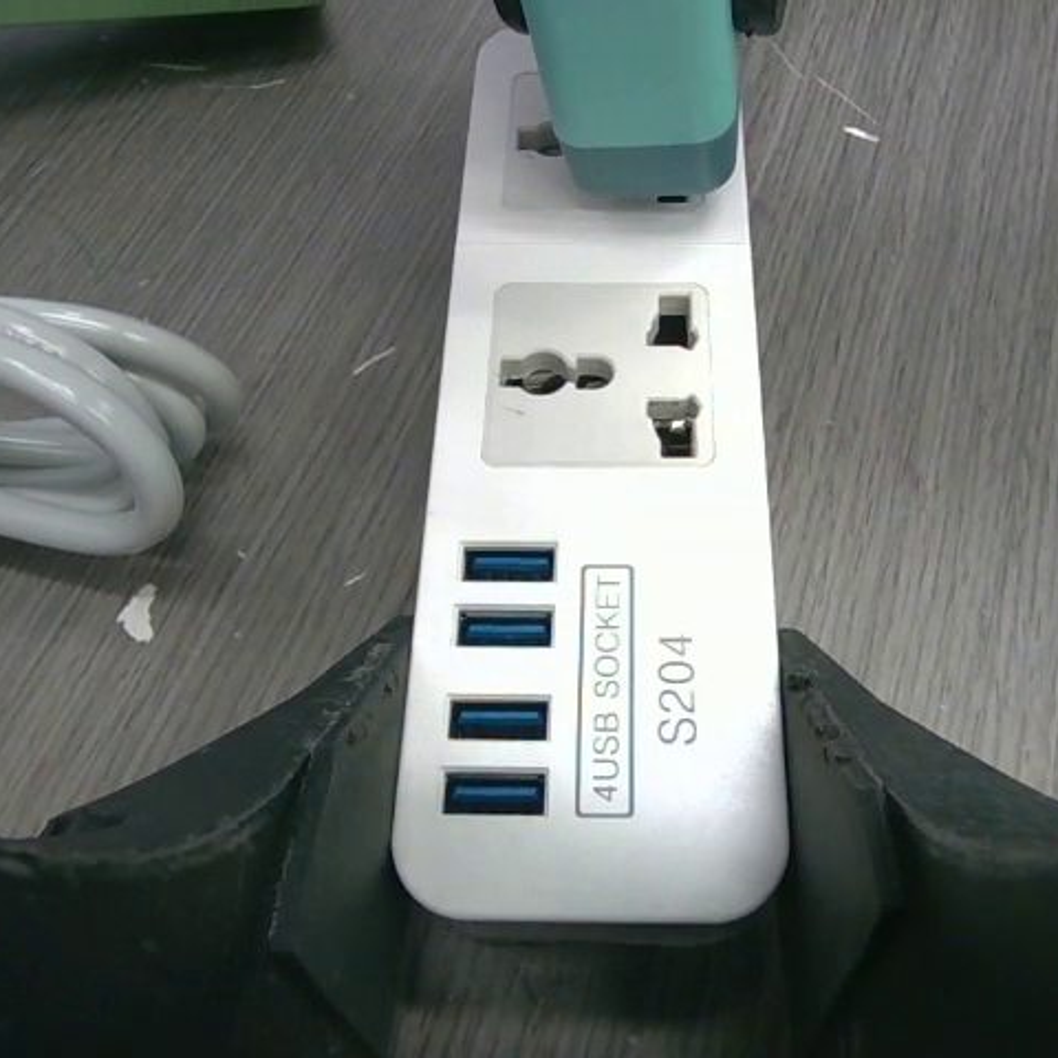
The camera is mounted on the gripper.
gripper aperture needed for the white power strip seen at (591, 805)?
1.9 in

If I'm looking through this camera, how far away is the teal plug seen at (638, 56)?
5.1 in

